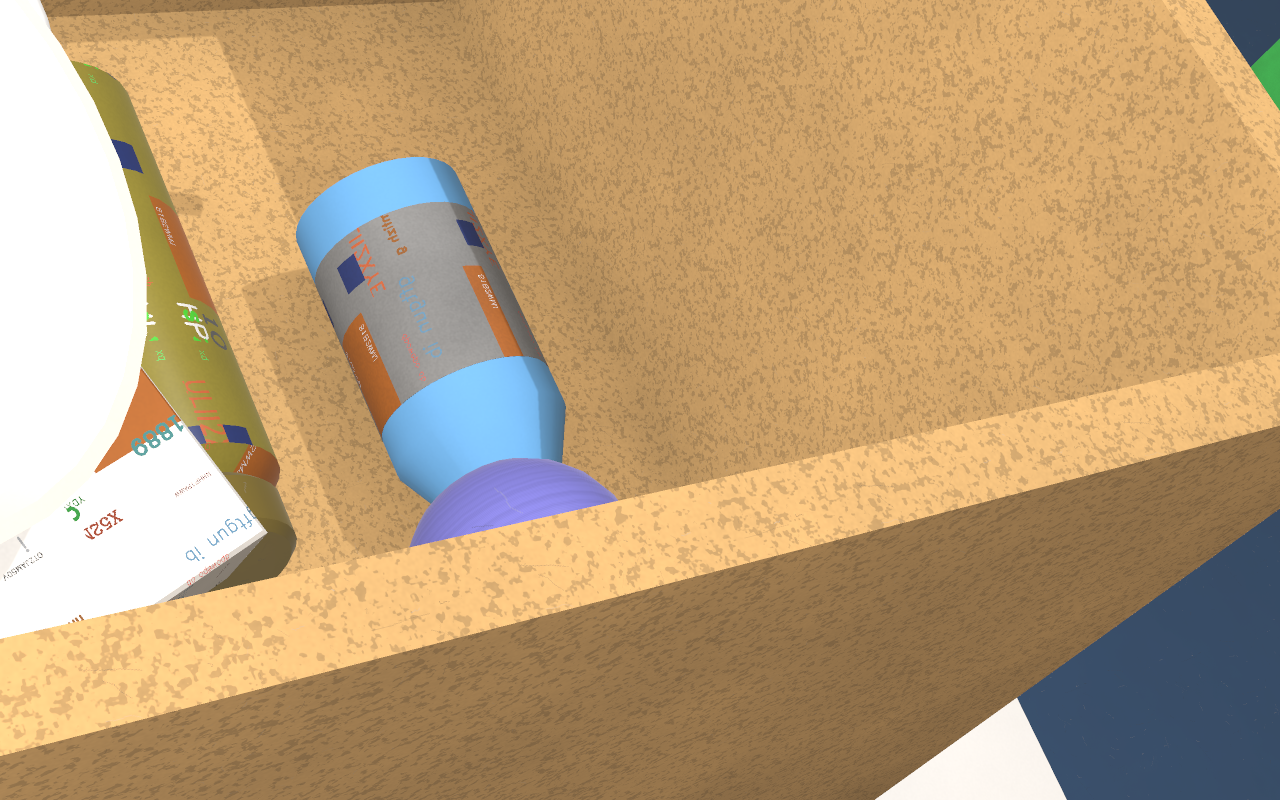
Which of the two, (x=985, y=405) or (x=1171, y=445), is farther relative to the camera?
(x=985, y=405)

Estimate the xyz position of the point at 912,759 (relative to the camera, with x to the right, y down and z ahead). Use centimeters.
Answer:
(7.0, 9.3, 50.3)

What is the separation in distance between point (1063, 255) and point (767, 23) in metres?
0.113

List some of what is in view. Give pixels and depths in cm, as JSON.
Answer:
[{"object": "bottle", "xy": [429, 324], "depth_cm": 49.9}]

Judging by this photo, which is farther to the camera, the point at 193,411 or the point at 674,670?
the point at 193,411

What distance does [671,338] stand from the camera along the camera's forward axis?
0.559 meters

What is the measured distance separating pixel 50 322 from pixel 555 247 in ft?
0.897

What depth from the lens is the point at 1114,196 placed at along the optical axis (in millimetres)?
421

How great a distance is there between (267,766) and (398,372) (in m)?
0.245

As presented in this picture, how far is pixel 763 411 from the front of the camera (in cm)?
53.0

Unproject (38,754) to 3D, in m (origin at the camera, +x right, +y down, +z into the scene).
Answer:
(-0.067, 0.040, 0.218)

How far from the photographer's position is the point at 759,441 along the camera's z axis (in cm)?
53.3

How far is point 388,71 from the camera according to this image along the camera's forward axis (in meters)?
0.603

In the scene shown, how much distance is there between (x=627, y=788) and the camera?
0.377 m

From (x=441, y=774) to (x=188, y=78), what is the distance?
0.318 m

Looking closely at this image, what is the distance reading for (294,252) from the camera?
1.802 feet

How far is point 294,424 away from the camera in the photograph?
0.518 meters

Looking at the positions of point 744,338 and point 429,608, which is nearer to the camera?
point 429,608
